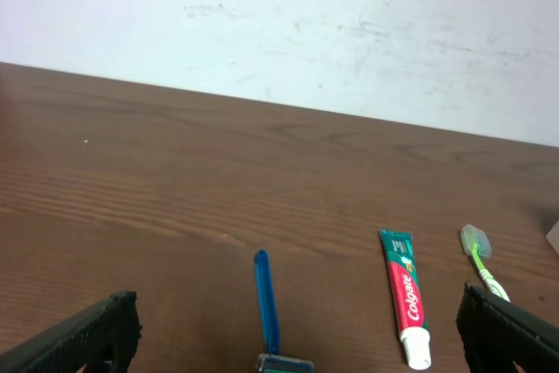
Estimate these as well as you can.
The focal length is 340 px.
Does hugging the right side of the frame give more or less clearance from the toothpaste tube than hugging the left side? less
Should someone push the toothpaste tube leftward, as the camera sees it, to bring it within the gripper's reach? yes
